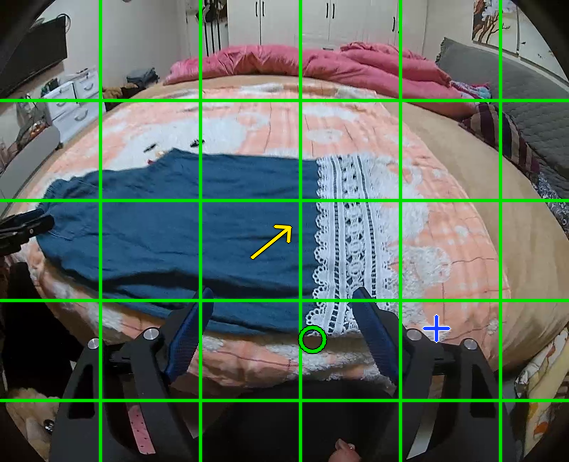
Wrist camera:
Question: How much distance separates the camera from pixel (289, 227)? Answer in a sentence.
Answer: The estimated depth of pixel (289, 227) from the camera is 20.1 cm.

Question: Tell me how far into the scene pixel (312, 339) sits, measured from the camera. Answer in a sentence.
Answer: Pixel (312, 339) appears at a camera distance of 15.5 cm.

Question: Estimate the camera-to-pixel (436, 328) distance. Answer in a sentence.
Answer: From where the picture was taken, pixel (436, 328) is about 14.7 cm away.

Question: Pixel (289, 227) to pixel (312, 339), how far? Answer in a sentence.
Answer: Between pixel (289, 227) and pixel (312, 339), the distance is 10.0 cm.

